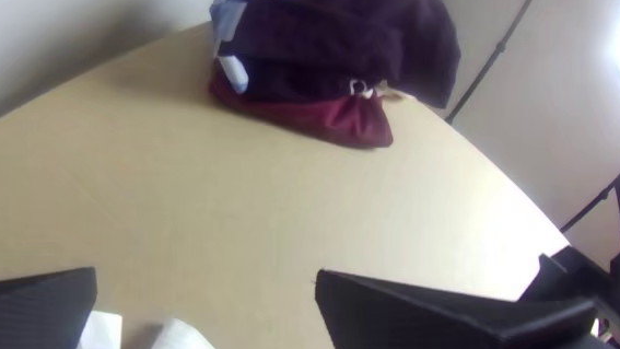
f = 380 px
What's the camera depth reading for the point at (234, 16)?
Roughly 341 mm.
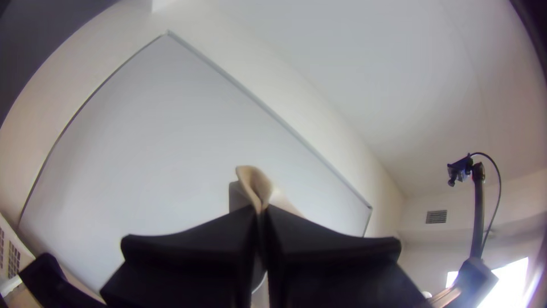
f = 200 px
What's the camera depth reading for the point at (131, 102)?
Roughly 745 mm.
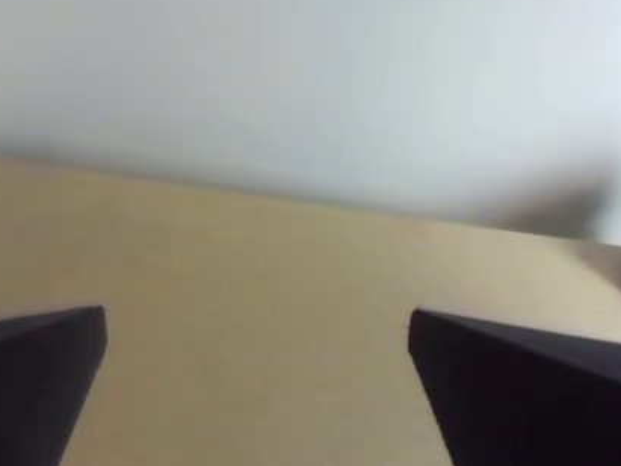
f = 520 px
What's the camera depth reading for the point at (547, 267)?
Roughly 652 mm.
